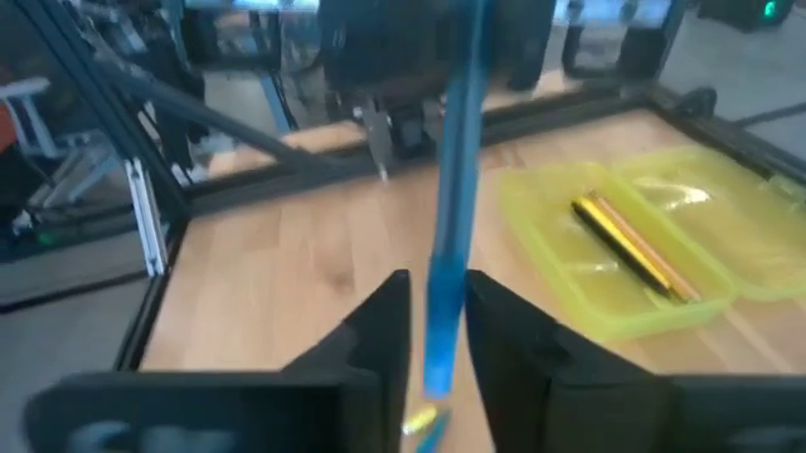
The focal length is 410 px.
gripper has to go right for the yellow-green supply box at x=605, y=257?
Yes.
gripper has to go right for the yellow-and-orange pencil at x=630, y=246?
Yes.
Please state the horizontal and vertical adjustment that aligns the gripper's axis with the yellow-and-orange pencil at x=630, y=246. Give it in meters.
0.225 m to the right, then 0.113 m down.
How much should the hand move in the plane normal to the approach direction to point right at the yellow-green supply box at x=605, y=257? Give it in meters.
0.201 m to the right, then 0.126 m down.
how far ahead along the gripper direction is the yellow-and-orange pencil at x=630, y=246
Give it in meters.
0.292 m.
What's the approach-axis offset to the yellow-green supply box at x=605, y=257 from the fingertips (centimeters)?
29.2 cm.
